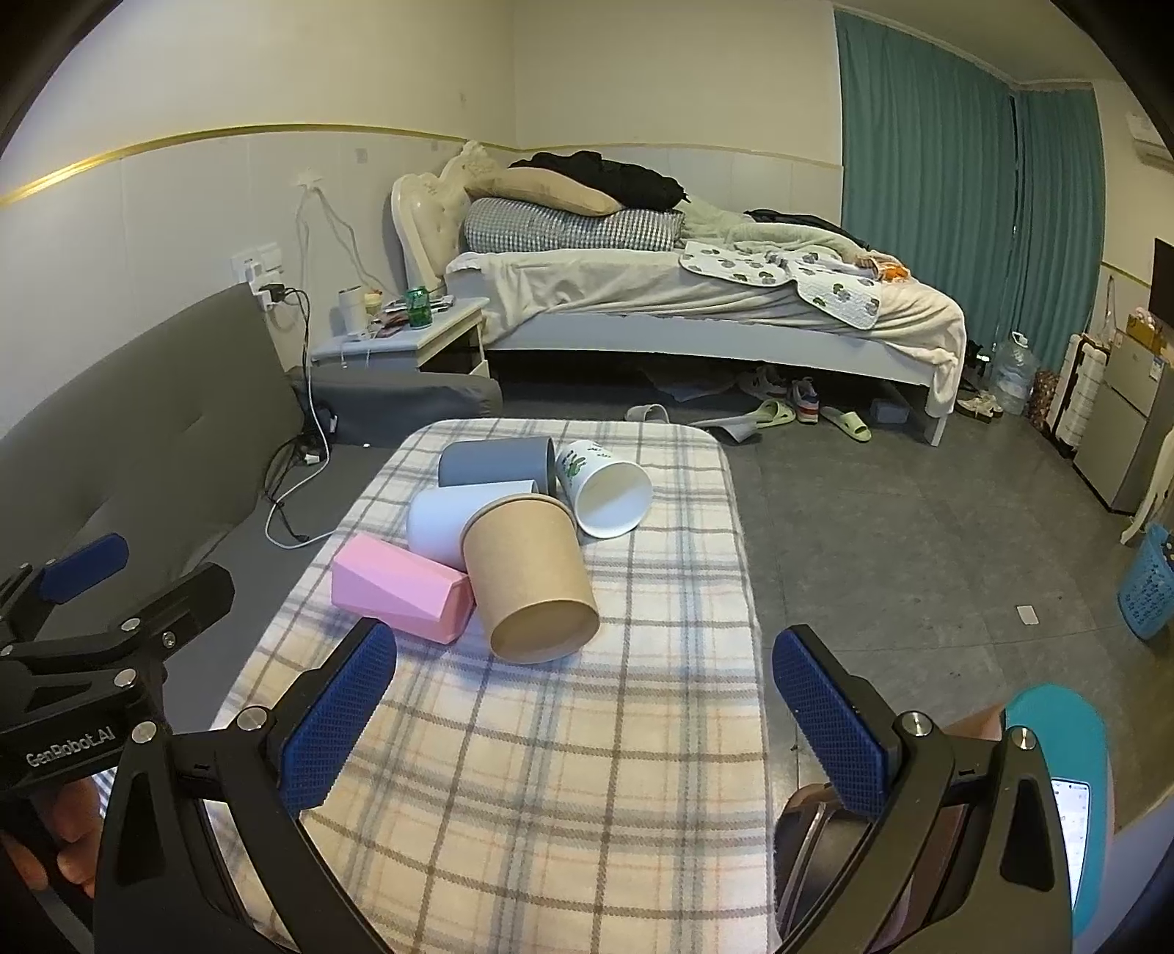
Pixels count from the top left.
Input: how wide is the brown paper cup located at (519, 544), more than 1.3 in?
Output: Yes.
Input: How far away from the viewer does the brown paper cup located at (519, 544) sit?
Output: 28.6 cm.
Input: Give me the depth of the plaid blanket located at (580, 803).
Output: 21.6 cm.
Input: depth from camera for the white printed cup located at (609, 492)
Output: 38.4 cm.
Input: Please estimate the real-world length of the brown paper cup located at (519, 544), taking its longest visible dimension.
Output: 11.3 cm.
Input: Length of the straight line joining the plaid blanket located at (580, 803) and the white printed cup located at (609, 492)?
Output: 24.6 cm.
